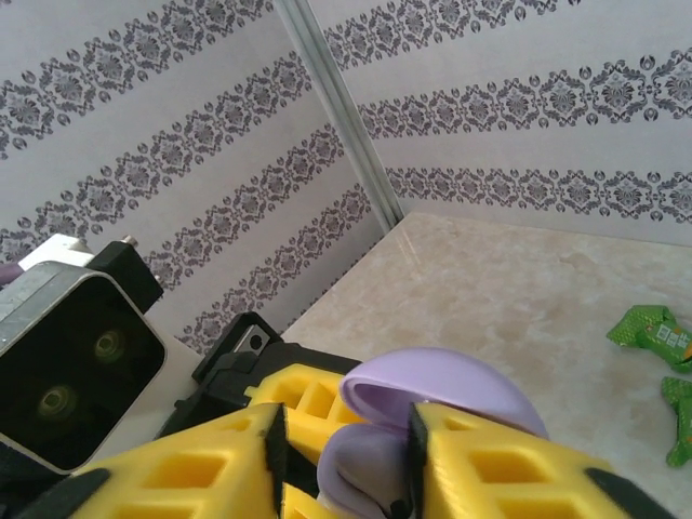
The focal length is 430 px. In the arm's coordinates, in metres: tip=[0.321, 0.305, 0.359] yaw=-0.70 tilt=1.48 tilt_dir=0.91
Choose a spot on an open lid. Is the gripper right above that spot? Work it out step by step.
Open lid: at (454, 378)
Where the gripper would land: (366, 449)
Gap right in the picture ≈ 0.025 m
Gap up in the picture ≈ 0.003 m
Picture right, in the arm's axes = (cos(yaw), sin(yaw)) = (cos(-0.70), sin(-0.70)) = (0.765, -0.644)
Picture up, in the arm's axes = (-sin(yaw), cos(yaw)) = (0.644, 0.765)
Move = gap right × picture right + gap up × picture up = 0.025 × (0.765, -0.644) + 0.003 × (0.644, 0.765) = (0.021, -0.014) m
Goal = tip + move = (0.321, 0.305) + (0.021, -0.014) = (0.342, 0.291) m
Distance to move = √(0.021² + (-0.014)²) = 0.025 m
Lined up (within 0.02 m)? 0.025 ≥ 0.02, so no
